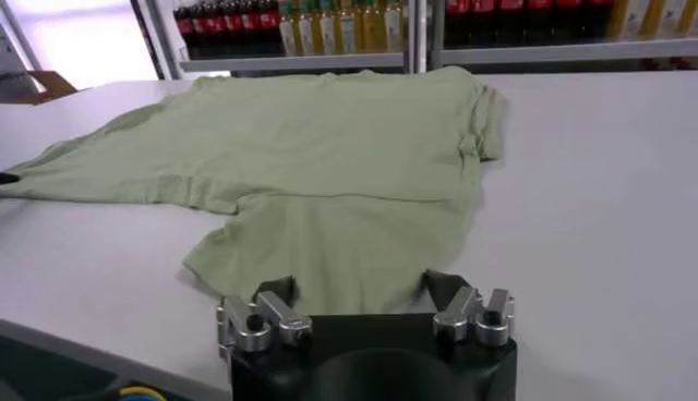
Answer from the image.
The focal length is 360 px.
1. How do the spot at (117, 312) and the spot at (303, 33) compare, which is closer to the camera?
the spot at (117, 312)
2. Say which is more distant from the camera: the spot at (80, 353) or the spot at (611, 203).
the spot at (611, 203)
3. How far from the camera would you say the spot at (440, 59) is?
about 1063 mm
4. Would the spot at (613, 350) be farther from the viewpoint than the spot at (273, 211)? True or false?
false
